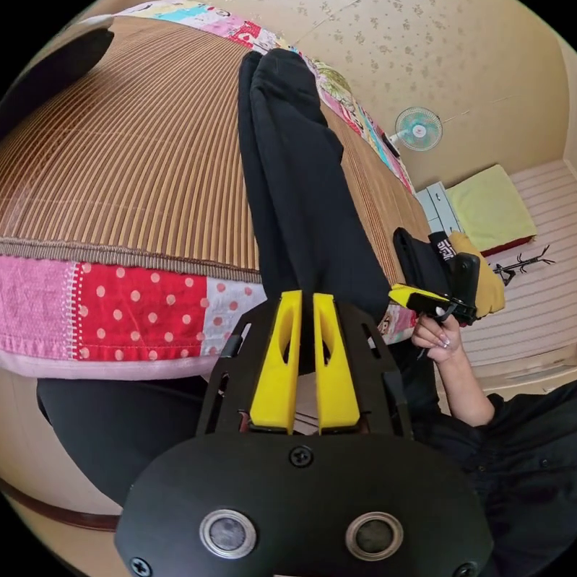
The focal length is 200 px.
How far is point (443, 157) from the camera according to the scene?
1701 mm

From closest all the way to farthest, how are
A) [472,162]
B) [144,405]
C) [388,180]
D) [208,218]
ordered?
[144,405] < [208,218] < [388,180] < [472,162]

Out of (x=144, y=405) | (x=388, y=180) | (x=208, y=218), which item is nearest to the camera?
(x=144, y=405)

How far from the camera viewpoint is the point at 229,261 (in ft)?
0.774

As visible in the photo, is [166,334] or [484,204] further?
[484,204]

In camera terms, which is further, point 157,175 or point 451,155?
point 451,155

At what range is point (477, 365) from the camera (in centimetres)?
204.4

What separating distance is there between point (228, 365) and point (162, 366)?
0.156 m

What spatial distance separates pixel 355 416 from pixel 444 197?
9.921ft

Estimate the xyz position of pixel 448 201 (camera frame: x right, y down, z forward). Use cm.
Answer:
(199.5, -115.9, 196.8)

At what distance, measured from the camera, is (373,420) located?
56 mm

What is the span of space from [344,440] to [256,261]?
0.237 metres

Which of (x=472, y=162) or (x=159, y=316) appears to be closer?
(x=159, y=316)

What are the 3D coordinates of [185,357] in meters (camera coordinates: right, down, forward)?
(-0.114, 0.073, 0.202)

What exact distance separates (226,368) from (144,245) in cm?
16.9

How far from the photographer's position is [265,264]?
0.256m

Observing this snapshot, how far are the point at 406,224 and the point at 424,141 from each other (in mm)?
1142

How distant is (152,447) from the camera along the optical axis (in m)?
0.138

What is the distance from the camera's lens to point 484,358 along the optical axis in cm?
197.8

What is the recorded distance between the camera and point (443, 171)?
1890 millimetres

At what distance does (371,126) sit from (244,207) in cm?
176.9

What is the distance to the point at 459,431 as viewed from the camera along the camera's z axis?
251 millimetres

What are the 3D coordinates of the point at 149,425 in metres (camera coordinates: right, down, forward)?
(-0.143, 0.132, 0.149)
